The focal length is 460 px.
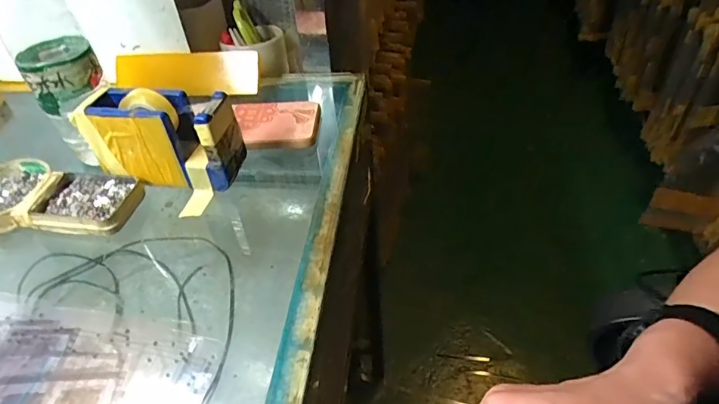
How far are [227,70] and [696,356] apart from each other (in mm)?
528

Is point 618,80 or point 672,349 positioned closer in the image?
point 672,349

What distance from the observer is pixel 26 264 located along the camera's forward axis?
619mm

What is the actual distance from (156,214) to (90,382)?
41.6 centimetres

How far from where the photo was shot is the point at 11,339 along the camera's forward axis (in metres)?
0.317

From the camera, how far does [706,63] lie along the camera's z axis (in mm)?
1060

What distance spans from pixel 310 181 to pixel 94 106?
0.344 m

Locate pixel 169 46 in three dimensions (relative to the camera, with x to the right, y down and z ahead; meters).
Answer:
(-0.239, -0.195, 0.570)

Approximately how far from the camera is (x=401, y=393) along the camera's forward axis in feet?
3.527

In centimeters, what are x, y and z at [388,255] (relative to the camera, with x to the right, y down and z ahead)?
(9.0, 17.4, 148.4)

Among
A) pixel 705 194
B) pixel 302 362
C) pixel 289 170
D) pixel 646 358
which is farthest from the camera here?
pixel 705 194

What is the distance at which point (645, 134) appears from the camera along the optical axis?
137.9 cm

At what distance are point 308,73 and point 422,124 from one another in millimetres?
1195

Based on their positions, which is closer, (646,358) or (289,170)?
(646,358)

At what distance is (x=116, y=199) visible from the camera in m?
0.415

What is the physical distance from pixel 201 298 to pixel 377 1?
0.697m

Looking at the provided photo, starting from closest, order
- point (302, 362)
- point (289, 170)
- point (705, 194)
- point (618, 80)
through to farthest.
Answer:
point (302, 362) < point (289, 170) < point (705, 194) < point (618, 80)

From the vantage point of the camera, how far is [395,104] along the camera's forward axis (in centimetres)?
118.5

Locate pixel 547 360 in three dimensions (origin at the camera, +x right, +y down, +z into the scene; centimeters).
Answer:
(45.3, 38.4, 112.3)

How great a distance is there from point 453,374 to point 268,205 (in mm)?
706

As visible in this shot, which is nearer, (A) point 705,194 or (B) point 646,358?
(B) point 646,358

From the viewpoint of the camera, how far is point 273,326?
1.669ft

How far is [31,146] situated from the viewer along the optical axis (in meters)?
0.728
